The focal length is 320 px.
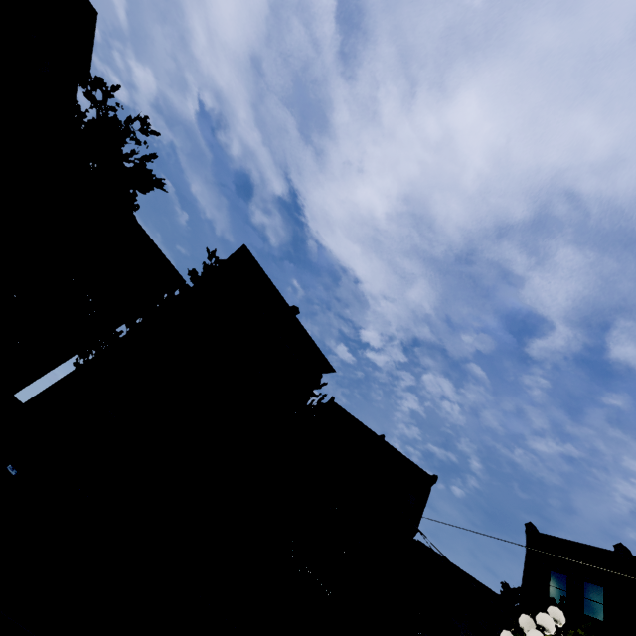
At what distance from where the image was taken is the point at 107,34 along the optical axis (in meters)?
74.3

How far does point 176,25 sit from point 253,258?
9494cm

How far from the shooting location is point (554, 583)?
68.5ft

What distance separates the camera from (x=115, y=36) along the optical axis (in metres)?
75.2

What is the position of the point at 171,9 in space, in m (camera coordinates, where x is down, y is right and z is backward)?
(-75.93, -36.07, -78.25)

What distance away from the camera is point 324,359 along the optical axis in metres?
24.9

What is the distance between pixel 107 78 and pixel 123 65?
203 inches

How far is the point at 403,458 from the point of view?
25.2m

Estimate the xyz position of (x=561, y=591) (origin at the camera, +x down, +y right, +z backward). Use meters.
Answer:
(17.53, 15.62, -20.36)

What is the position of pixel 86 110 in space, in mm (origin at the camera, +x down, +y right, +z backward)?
(-8007, -8929, -12289)

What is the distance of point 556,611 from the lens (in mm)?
5227

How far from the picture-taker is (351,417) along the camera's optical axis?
85.4 ft

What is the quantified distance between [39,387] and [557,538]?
295 ft

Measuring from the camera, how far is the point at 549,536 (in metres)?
22.5

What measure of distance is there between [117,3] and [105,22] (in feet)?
16.9

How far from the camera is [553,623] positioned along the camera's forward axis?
16.2 ft
